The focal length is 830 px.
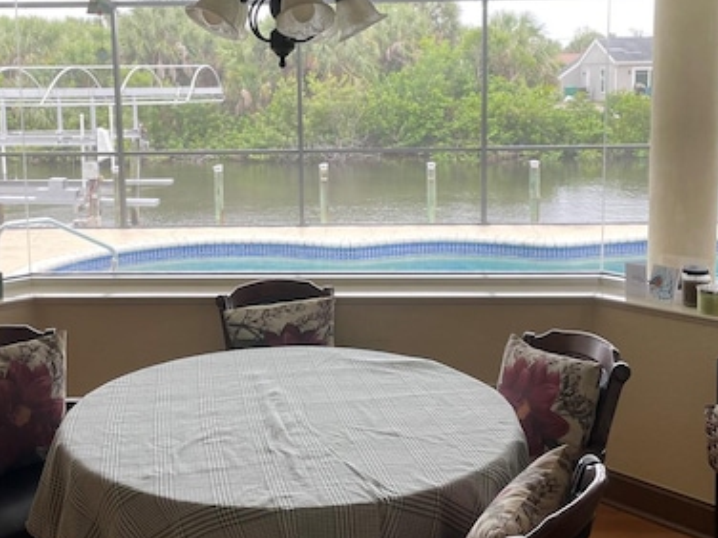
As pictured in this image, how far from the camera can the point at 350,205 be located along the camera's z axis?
3.70 metres

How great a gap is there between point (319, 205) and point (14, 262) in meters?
1.31

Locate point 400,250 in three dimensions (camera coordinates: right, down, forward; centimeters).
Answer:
(18, -8, 375)

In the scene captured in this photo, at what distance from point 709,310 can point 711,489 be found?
642mm

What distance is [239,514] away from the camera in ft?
5.68

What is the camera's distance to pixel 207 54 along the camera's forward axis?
346cm

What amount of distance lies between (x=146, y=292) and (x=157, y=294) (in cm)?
6

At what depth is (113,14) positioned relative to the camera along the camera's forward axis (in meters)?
3.31

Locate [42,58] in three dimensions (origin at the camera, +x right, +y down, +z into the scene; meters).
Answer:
(-1.28, -0.85, 3.25)

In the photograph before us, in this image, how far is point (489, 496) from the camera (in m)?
1.94

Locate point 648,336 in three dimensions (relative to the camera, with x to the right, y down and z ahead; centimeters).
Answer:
(105, 24, 313)

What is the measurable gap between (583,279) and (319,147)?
122 centimetres

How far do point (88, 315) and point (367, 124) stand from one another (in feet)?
4.63

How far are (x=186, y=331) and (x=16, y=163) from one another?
1013 mm

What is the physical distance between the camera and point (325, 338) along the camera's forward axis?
3.06m

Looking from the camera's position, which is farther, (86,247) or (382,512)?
(86,247)

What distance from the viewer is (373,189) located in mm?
3709

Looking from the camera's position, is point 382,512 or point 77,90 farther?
point 77,90

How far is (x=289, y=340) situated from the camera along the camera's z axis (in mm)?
2997

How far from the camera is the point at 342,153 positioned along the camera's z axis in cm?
362
